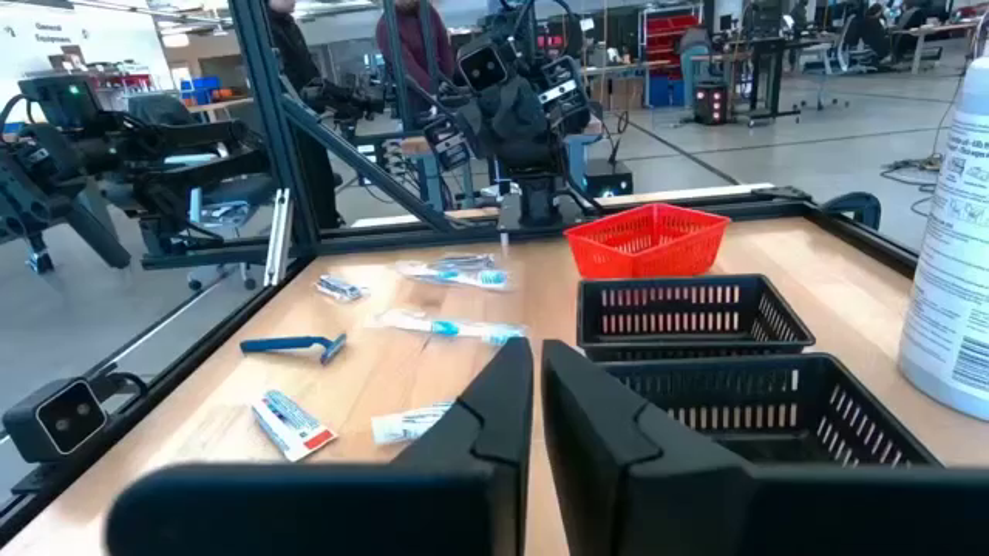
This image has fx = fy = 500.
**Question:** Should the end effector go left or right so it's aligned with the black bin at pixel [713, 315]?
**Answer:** right

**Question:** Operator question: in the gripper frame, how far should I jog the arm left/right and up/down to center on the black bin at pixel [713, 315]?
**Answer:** right by 18.0 cm, down by 12.9 cm

